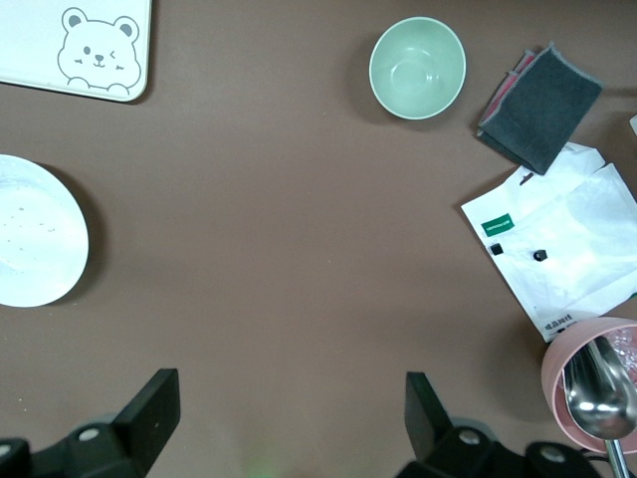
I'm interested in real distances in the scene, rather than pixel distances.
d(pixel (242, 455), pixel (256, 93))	0.59 metres.
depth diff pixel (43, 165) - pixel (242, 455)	-0.10 metres.
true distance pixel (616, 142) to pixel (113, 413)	0.89 metres.
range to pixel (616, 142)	0.54 metres.
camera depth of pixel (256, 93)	0.54 metres.
